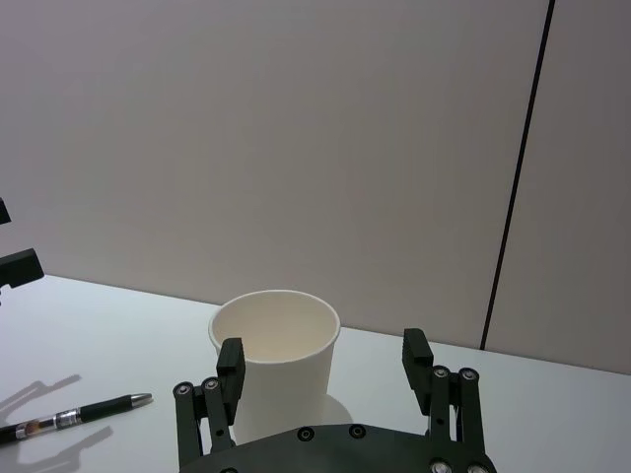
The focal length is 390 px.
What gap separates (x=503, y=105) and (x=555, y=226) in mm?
122

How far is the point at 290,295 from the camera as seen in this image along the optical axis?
12.39 inches

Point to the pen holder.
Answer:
[281,340]

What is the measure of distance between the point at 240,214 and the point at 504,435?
1.112 feet

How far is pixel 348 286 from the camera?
0.445 m

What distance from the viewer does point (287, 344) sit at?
0.321 m

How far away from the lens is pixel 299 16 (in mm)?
352

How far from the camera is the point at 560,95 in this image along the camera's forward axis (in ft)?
1.039

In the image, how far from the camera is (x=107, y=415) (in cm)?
33.0

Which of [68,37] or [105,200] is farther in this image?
[105,200]

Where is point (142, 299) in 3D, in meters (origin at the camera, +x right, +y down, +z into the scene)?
(-0.224, 0.082, 0.508)

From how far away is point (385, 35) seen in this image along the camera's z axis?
1.110 ft

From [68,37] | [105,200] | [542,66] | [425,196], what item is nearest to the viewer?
[542,66]

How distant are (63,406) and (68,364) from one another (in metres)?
0.061

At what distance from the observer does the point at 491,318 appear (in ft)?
1.347

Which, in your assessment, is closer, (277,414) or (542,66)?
(277,414)

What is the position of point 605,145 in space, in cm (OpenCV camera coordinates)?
(24.4, -7.6, 32.0)

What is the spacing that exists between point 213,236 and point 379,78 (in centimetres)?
25.9
